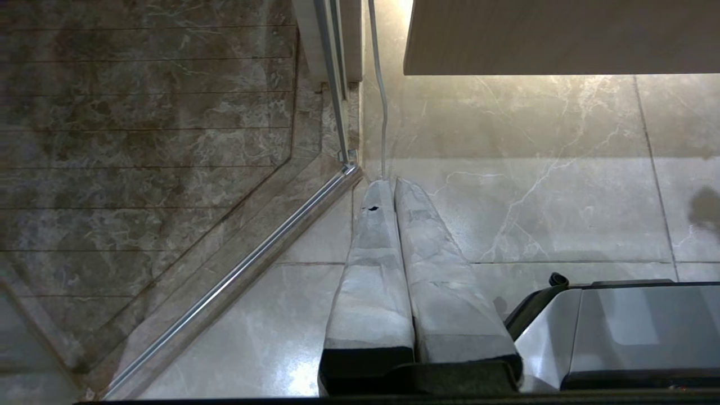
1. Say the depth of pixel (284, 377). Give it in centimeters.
Roughly 61.5 cm.
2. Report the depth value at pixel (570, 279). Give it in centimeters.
Roughly 65.3 cm.
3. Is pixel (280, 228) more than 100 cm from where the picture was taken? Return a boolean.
False
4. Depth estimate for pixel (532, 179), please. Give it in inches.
Roughly 27.5 in.
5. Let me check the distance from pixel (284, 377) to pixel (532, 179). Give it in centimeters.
Roughly 57.8 cm.
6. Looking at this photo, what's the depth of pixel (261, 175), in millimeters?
Roughly 694 mm.
